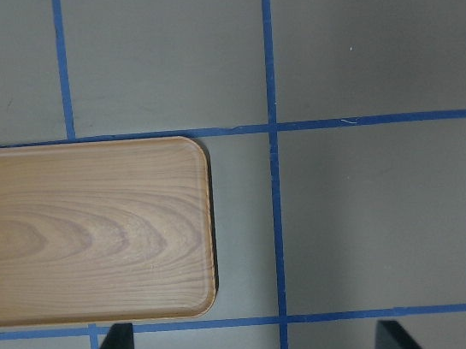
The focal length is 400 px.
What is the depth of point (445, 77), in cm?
46.6
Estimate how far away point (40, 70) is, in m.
0.473
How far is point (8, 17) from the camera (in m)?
0.466
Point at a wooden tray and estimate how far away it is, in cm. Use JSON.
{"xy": [85, 231], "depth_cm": 49.3}
